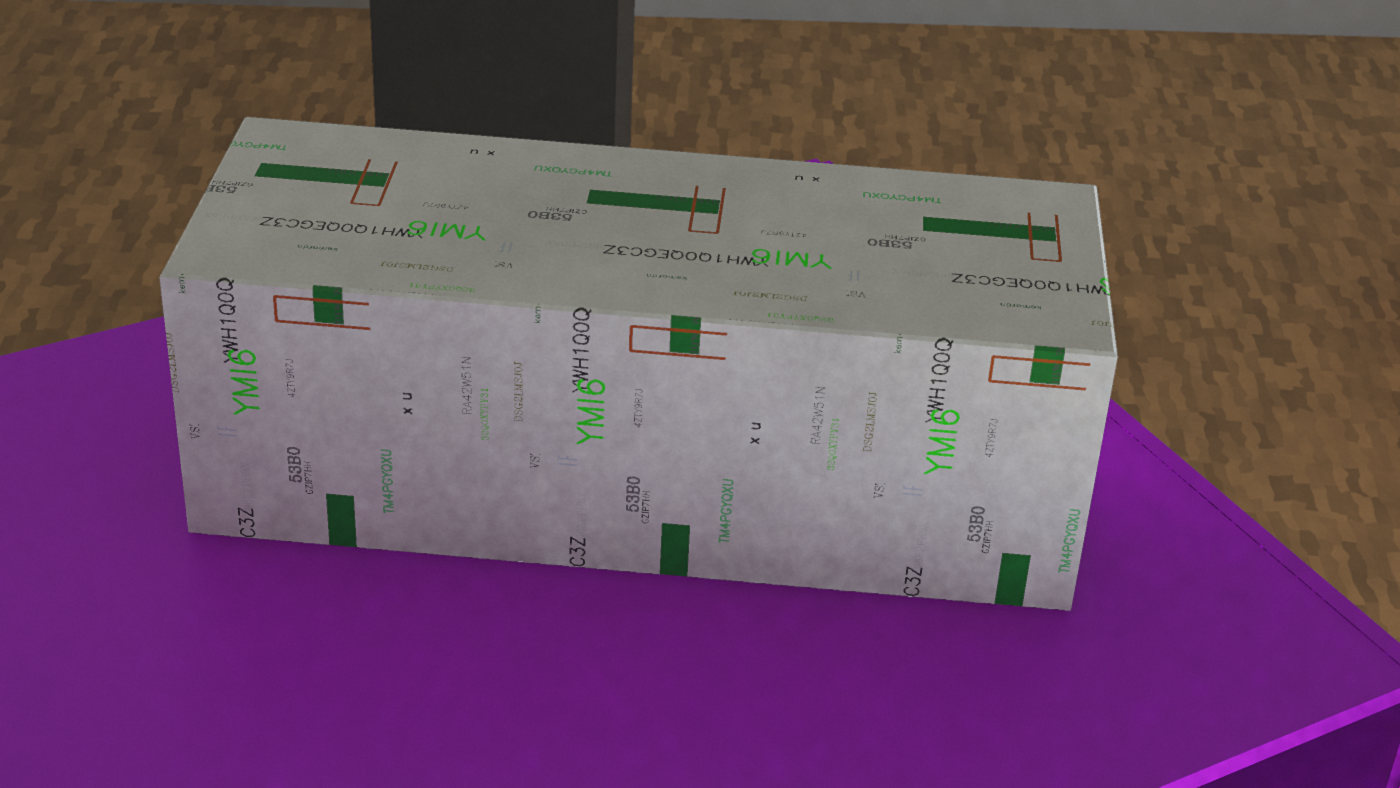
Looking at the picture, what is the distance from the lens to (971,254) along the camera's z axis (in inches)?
20.02

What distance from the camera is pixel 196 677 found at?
48.9cm

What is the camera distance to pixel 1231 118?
296.8cm

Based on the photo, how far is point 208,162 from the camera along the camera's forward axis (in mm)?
2753

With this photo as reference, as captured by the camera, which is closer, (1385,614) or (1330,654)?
(1330,654)

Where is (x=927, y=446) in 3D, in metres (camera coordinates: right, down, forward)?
(0.051, 0.012, 0.496)

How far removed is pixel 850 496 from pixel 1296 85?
2706 millimetres

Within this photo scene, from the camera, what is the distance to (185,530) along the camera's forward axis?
20.87 inches

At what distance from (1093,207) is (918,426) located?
77 millimetres

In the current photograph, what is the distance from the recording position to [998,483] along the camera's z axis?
500 mm

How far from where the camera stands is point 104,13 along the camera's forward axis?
3075mm

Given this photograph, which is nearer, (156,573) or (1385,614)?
(156,573)

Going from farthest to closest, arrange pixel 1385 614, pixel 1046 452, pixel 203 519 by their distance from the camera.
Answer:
pixel 1385 614 → pixel 203 519 → pixel 1046 452

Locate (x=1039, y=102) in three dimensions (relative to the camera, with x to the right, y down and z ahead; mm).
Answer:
(455, -390, 2982)

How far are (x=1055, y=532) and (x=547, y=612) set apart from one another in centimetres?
11.8

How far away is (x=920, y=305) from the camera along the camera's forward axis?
49.0cm

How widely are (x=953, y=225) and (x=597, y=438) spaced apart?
97 millimetres
